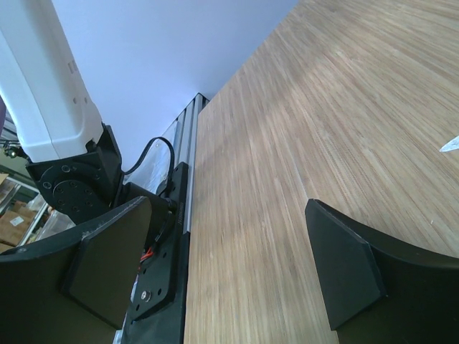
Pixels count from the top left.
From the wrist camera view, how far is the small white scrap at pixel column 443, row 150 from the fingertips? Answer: around 110 mm
